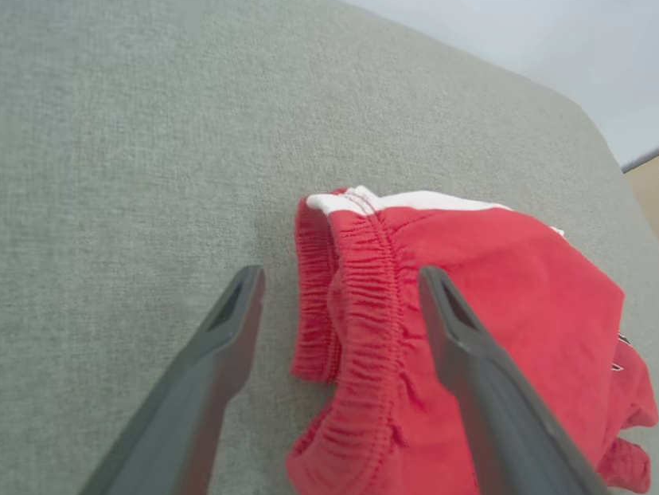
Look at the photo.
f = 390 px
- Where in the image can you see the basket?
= No basket in view.
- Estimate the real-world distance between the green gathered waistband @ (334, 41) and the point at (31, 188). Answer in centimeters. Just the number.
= No green gathered waistband in view.
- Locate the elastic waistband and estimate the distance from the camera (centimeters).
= (367, 314), 12.4cm
